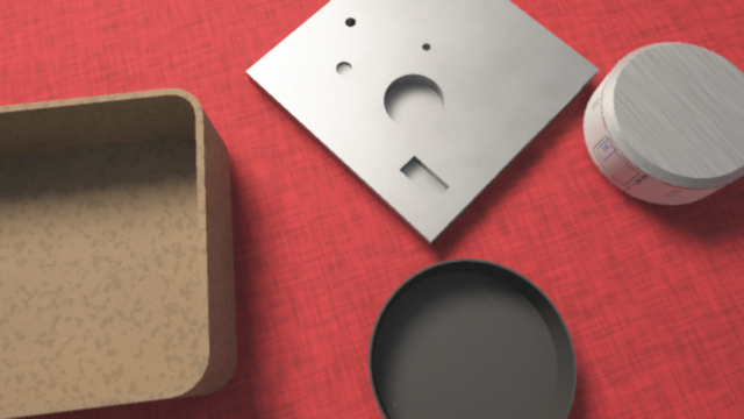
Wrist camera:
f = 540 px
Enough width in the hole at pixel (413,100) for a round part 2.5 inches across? no
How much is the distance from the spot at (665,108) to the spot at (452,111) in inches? 4.3
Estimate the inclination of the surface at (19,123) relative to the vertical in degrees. 0
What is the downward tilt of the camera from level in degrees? 72
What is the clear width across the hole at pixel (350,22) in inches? 0.3
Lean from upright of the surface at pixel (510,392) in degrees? 90
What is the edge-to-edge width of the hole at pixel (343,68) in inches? 0.4
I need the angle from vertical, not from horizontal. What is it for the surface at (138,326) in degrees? 90
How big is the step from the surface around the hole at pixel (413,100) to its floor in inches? 0.4
